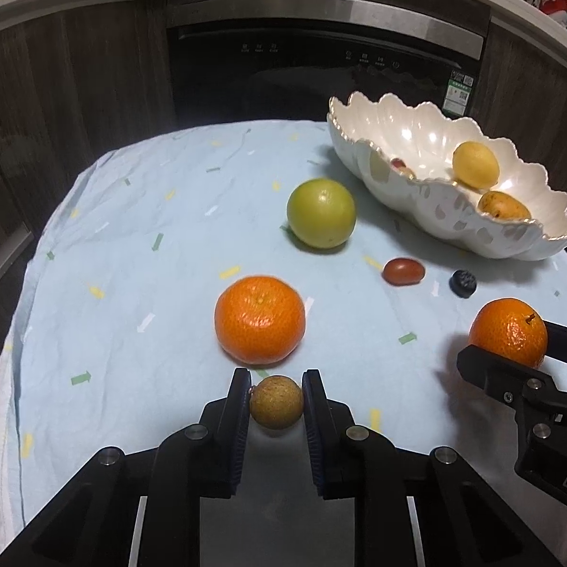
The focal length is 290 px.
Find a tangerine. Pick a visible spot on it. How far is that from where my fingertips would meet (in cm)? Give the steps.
Where the fingertips would meet: pixel (275, 379), depth ≈ 13.1 cm
Tangerine: pixel (259, 318), depth ≈ 13.2 cm
Ahead = object depth − fingertip depth = 13.2 − 13.1 = 0.1 cm
Right of the fingertips ≈ -0.7 cm
Down from the fingertips ≈ -2.8 cm
Straight-line distance = √(ahead² + right² + down²) = √(0.1² + (-0.7)² + (-2.8)²) = 2.9 cm
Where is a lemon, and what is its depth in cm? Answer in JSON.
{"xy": [474, 162], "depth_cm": 24.1}
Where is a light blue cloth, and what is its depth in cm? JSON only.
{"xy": [148, 234], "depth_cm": 20.8}
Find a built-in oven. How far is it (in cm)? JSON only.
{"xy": [262, 55], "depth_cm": 39.6}
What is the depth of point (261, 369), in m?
0.150
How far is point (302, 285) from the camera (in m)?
0.185
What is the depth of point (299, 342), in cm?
14.7
